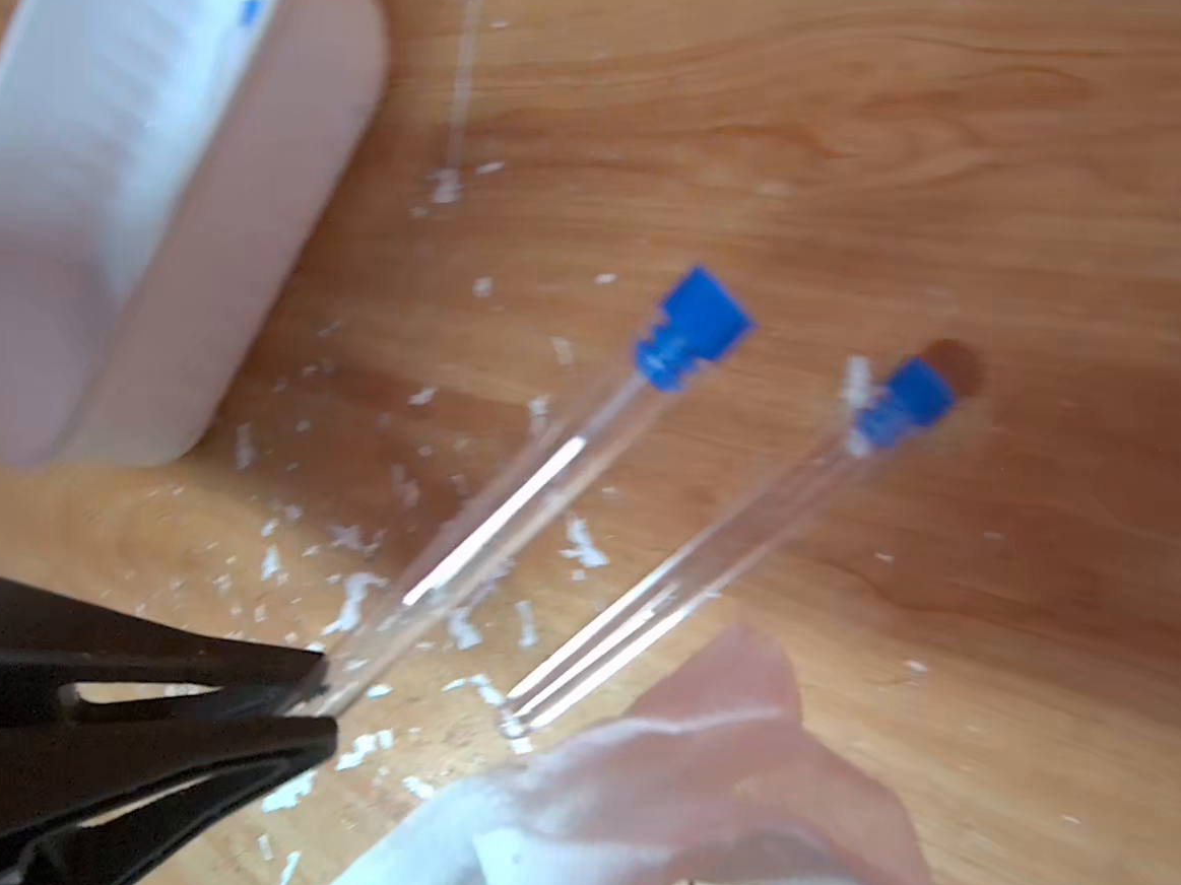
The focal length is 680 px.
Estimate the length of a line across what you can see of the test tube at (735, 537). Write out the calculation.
Physical size ≈ 17.4 cm
Edges: (504, 720), (972, 351)
Apparent size = √((972 − 504)² + (720 − 351)²) = 596 px
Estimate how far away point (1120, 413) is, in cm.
16.4
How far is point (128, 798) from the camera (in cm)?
14.5
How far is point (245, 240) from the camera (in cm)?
27.1
